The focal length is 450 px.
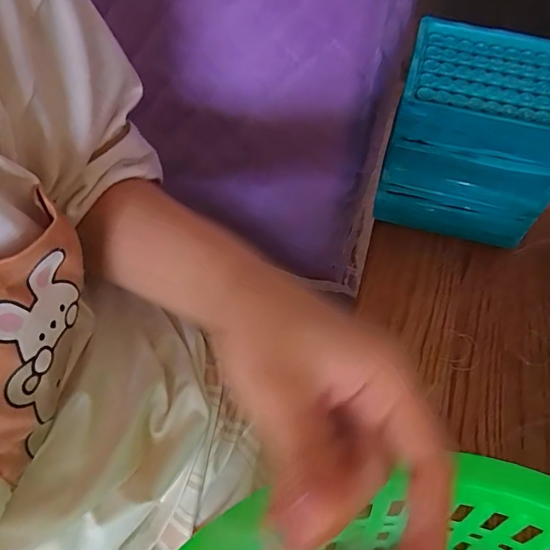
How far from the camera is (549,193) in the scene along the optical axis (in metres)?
0.328

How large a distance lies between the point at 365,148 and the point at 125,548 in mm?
383

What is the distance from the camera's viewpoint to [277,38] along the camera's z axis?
1.081ft

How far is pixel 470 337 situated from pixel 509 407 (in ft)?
0.199

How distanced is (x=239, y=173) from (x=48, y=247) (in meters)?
0.235

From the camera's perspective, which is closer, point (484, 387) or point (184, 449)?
point (184, 449)

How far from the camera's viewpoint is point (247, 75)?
356 mm

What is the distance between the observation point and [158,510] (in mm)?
313

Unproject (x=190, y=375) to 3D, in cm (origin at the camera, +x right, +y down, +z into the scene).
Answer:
(-6.0, 7.2, 32.7)

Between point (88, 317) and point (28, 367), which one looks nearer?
point (28, 367)

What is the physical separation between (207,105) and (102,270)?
178 mm

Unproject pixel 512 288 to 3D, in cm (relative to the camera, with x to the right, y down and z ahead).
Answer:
(20.5, 1.2, 38.0)

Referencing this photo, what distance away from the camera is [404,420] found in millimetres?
141

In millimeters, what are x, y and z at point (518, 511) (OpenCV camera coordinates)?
(117, 114, 209)

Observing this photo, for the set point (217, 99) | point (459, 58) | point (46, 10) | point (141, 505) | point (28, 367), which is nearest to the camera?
point (46, 10)

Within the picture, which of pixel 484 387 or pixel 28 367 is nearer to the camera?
pixel 28 367

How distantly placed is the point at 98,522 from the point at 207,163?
0.299m

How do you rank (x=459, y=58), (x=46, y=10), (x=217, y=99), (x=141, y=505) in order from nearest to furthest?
1. (x=46, y=10)
2. (x=141, y=505)
3. (x=459, y=58)
4. (x=217, y=99)

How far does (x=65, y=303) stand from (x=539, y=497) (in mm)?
249

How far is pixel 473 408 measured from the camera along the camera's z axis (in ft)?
1.110

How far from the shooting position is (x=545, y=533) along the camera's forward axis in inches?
8.34

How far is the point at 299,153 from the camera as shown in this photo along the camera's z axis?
37.7cm

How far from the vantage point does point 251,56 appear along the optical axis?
0.345 meters
